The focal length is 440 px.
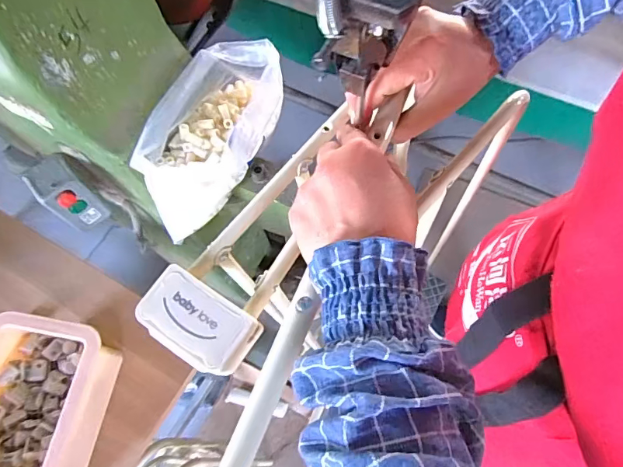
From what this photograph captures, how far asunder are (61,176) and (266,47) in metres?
0.275

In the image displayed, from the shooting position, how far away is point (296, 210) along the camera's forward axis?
0.310 m

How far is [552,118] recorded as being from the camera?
3.252 ft

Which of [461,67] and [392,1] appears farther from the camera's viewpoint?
[461,67]

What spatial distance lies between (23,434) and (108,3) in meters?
0.463

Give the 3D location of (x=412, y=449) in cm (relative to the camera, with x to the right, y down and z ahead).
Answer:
(4.8, 10.3, 20.2)

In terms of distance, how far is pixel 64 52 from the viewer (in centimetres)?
41.0

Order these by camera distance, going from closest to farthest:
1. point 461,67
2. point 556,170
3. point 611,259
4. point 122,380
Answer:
point 611,259 → point 461,67 → point 122,380 → point 556,170

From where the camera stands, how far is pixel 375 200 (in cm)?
27.6

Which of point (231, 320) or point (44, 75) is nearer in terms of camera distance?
point (231, 320)

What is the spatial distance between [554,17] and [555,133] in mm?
783

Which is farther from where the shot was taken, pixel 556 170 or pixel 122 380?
pixel 556 170

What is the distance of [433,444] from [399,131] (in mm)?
247

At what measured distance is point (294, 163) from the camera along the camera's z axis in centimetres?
38.7

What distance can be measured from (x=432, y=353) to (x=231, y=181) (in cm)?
36.7

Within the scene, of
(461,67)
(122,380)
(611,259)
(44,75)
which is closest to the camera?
(611,259)

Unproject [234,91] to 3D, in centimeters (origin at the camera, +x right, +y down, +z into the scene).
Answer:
(-9.7, -18.0, 59.1)

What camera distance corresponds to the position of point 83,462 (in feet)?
1.722

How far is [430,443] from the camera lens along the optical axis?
0.203m

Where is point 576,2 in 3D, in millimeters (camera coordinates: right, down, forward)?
(190, -164, 319)

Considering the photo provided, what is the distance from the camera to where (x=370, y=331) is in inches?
9.37

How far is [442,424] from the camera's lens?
0.706 ft

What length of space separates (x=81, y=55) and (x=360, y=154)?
29.6 centimetres
